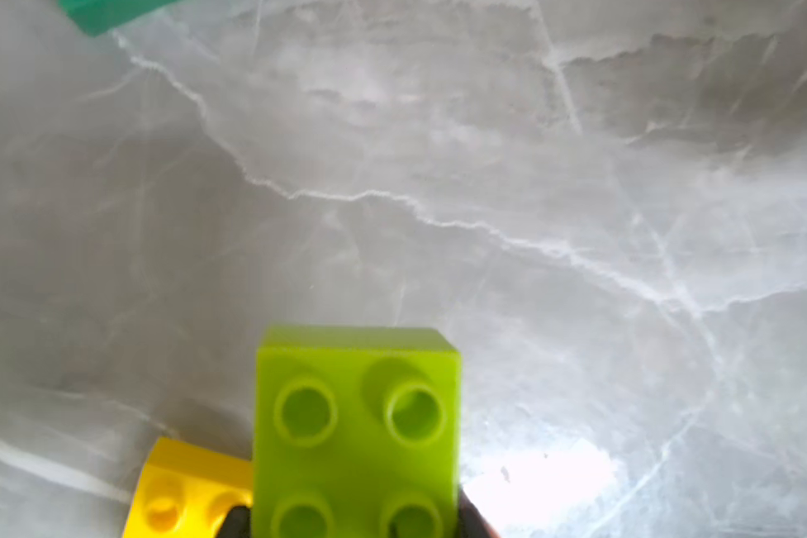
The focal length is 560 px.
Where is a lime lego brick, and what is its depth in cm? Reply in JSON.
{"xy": [354, 434], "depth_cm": 8.3}
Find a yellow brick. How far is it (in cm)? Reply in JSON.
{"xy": [195, 483], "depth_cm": 13.5}
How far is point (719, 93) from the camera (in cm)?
17.7
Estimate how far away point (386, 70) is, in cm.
16.2
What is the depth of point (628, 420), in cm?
17.2
